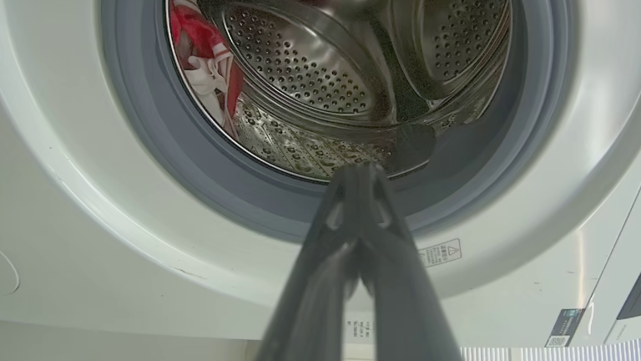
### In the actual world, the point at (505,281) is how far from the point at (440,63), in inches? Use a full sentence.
Measured point to point, the point at (505,281) and the point at (440,63) are 16.4 in apart.

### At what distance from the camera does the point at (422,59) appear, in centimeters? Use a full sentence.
The distance between the lens and the point at (422,59) is 67.5 cm.

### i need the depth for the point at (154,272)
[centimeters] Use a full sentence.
From the lens, the point at (154,272) is about 42.8 cm away.

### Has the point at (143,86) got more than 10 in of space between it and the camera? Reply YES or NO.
YES

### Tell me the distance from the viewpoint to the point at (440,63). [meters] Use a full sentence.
Along the camera's viewing axis, the point at (440,63) is 0.673 m out.

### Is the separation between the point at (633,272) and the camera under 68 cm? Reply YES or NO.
YES

